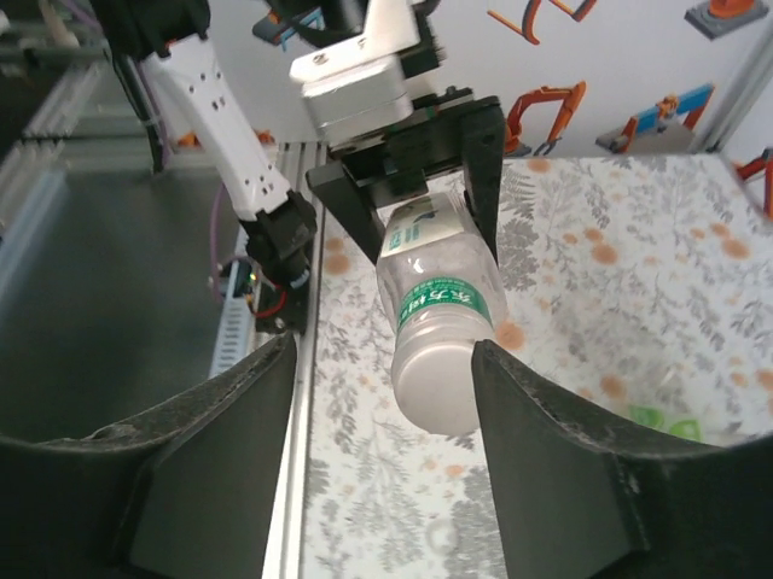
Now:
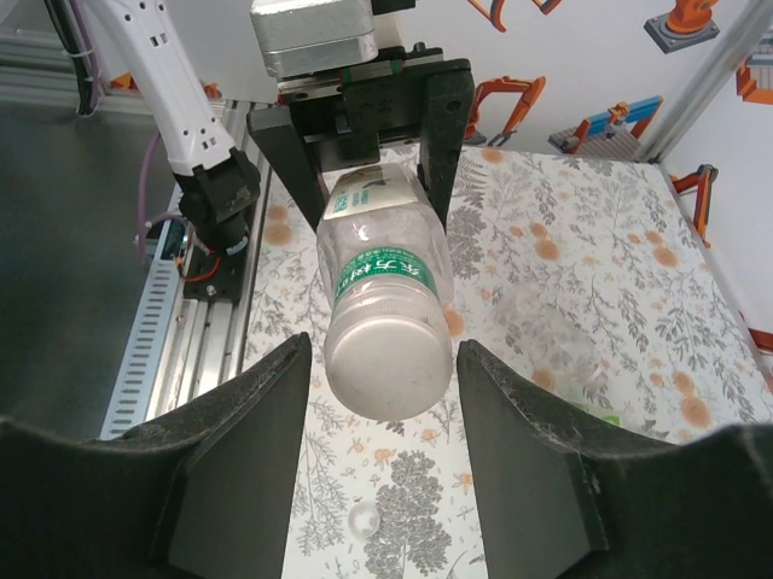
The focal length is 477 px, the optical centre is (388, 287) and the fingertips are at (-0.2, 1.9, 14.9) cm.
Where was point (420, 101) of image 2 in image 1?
[458, 138]
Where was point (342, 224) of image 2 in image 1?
[398, 260]
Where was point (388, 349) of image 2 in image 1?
[448, 372]
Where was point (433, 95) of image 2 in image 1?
[467, 133]
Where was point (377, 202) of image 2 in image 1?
[427, 236]
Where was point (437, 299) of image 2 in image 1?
[489, 322]
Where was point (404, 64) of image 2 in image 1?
[438, 108]
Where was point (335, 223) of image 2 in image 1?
[391, 260]
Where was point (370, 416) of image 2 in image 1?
[438, 433]
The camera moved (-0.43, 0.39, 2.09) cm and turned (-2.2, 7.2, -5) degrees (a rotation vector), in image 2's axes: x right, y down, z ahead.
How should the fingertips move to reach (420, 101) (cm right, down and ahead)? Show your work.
Same point in image 1: (458, 138)
Lens distortion: small
Corrected for the turn = (458, 138) rotated by (2.2, -7.2, 5) degrees = (412, 124)
Disparity in y = 124 − 101 = 23 px
Pixels from centre = 124 − 287 = -163 px
Depth = (focal length × move down − pixels from centre × move ahead) / disparity = (477 × 0.39 − (-163) × 2.09) / 23 = (186.03 − (-340.67)) / 23 = 526.7 / 23 = 22.9 cm
Right of the camera = (x − centre x) × depth / focal length = (420 − 388) × 22.9 / 477 = 1.5 cm
Down from the camera = (y − centre y) × depth / focal length = (101 − 287) × 22.9 / 477 = -8.9 cm
From the fingertips = (right, down, depth) − fingertips = (1.5, -8.9, 22.9) − (-0.2, 1.9, 14.9) = (1.7, -10.8, 8.0) cm
Would closing now pinch that exact spot? no
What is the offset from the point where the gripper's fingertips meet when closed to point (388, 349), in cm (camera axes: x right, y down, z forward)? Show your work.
Same point in image 1: (448, 372)
Lens distortion: small
Corrected for the turn = (448, 372) rotated by (2.2, -7.2, 5) degrees = (381, 355)
Disparity in x = 381 − 388 = -7 px, too small to triangulate
Estimated depth ≈ 14.2 cm
Right of the camera = (x − centre x) × depth / focal length = (388 − 388) × 14.2 / 477 = 0.0 cm
Down from the camera = (y − centre y) × depth / focal length = (349 − 287) × 14.2 / 477 = 1.8 cm
From the fingertips = (right, down, depth) − fingertips = (0.0, 1.8, 14.2) − (-0.2, 1.9, 14.9) = (0.2, -0.1, -0.7) cm
Would closing now pinch that exact spot? yes
